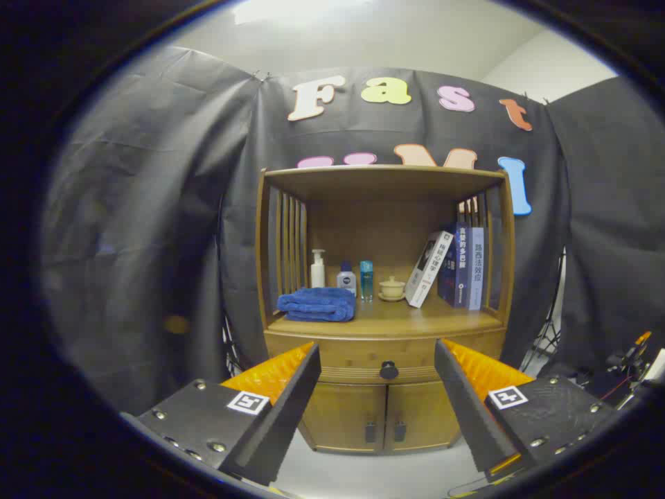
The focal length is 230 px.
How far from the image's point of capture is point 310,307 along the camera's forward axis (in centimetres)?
50.1

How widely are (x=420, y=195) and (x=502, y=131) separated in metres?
0.762

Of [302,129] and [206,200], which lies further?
[302,129]

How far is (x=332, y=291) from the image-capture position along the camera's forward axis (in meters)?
0.594

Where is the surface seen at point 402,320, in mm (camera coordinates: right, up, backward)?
(161, -194, -494)

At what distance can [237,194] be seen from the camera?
855 millimetres

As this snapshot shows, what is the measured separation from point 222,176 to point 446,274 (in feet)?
3.107

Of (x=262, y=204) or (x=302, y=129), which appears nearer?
(x=262, y=204)

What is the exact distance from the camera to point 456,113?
79.0 centimetres

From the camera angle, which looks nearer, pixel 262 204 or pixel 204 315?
pixel 262 204

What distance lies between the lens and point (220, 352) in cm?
74.4

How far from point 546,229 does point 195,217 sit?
1.486 meters

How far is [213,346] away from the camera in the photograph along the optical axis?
724 millimetres

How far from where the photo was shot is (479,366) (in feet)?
0.280

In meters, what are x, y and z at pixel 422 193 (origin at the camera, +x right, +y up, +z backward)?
(0.262, 0.199, -0.624)

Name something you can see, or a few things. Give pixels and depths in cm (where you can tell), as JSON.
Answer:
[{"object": "lidded cup", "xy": [391, 287], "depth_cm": 65.9}, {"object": "folded blue towel", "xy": [317, 304], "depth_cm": 50.5}, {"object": "countertop", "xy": [414, 320], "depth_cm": 48.9}, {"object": "dark round knob", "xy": [388, 371], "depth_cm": 37.9}, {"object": "stand", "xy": [626, 360]}, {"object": "wooden cabinet", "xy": [384, 326], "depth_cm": 46.8}]

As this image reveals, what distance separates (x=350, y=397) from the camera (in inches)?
16.79

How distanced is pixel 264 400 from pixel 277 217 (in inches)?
21.35
